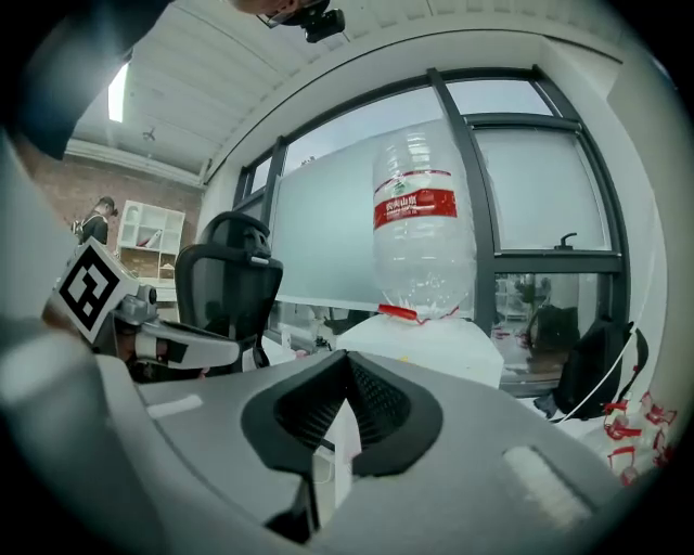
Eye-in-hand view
Operator: Of the point at (206, 206) and the point at (203, 282), is the latter farther from the camera?
A) Yes B) No
Robot: B
Operator: What distance is the point at (331, 310) from the camera at?
A) 232 cm B) 112 cm
Robot: B
Operator: Depth to the point at (304, 193), please.
A) 229 cm B) 126 cm
Robot: B
Operator: How far off is the point at (426, 132) from whoever took this picture?
A) 28 cm B) 41 cm
Robot: A
Operator: At what distance from the camera does the point at (337, 275) appear?
A) 25 cm B) 51 cm C) 104 cm
Robot: C
Operator: What's the camera depth reading for the point at (478, 157)?
A) 60 cm B) 127 cm
Robot: A
